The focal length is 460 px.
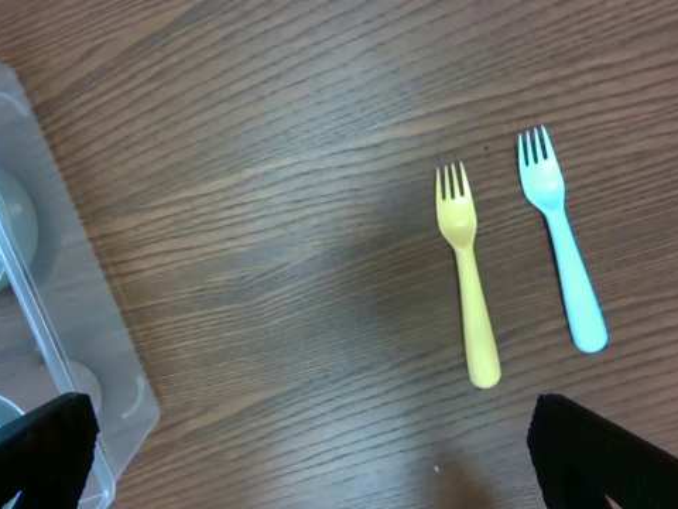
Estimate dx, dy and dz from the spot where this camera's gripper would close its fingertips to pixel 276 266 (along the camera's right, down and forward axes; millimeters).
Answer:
(-39, -26, 241)

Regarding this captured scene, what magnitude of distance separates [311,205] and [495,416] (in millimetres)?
205

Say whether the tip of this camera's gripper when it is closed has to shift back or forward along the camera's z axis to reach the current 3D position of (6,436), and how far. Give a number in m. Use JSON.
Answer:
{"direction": "back", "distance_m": 0.026}

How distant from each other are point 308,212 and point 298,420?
161 mm

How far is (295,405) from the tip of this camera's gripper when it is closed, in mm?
271

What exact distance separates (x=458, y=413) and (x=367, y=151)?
0.664ft

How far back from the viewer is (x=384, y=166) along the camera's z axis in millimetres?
321

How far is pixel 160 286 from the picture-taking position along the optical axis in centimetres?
34.3

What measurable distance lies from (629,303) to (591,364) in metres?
0.049

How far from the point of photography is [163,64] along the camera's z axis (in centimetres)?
31.7

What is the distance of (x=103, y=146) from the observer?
328 millimetres

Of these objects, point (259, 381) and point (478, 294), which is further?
point (259, 381)

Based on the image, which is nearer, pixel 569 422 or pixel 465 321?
pixel 569 422

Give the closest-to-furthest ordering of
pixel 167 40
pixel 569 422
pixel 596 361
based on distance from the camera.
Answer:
1. pixel 569 422
2. pixel 167 40
3. pixel 596 361

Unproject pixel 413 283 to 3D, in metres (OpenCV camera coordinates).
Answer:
(0.052, 0.021, 0.333)

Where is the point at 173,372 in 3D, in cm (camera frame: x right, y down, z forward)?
(-13.1, 9.3, 35.3)

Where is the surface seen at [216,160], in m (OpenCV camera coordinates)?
(-0.089, -0.068, 0.326)

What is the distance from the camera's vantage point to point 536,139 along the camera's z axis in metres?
0.310

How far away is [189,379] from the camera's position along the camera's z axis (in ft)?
1.159

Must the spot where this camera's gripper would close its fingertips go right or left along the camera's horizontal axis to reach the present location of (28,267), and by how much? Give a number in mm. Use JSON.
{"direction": "left", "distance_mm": 173}

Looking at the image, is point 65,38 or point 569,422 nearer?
point 569,422

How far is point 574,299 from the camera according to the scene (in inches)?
12.61

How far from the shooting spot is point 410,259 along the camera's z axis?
331mm

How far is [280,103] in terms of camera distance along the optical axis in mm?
318

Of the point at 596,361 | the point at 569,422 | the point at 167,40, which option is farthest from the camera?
the point at 596,361

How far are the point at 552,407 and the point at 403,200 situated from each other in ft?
0.800

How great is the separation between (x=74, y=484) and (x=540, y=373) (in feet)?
1.059
